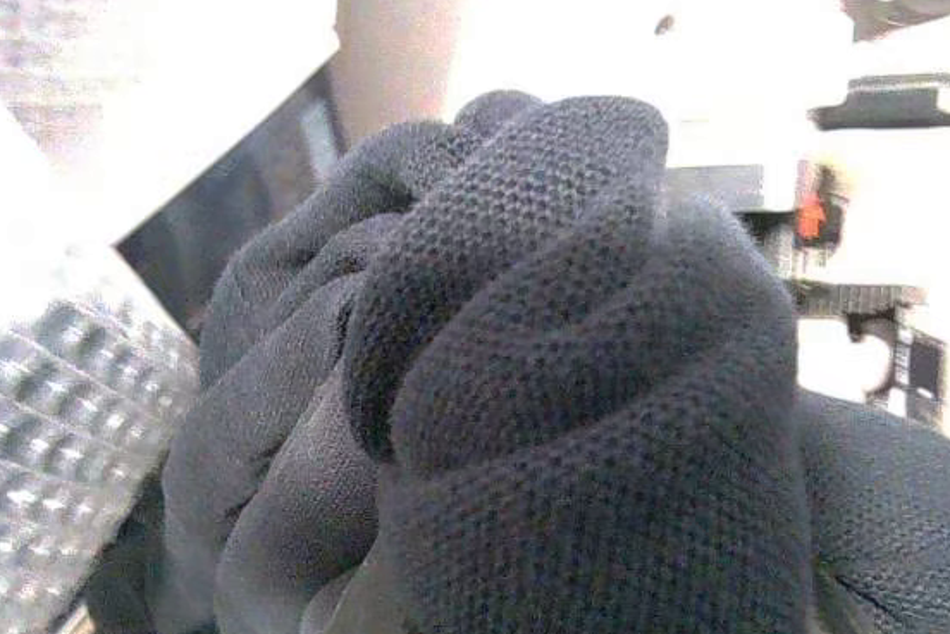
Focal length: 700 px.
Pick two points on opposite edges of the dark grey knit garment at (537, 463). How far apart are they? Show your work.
True size ~ 3.5 cm
Edge pixels: (381, 475), (795, 444)
Apparent size = sqrt((795 - 381)**2 + (475 - 444)**2) = 415 px
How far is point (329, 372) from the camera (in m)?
0.10
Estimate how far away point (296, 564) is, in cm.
10.0
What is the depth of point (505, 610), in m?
0.05
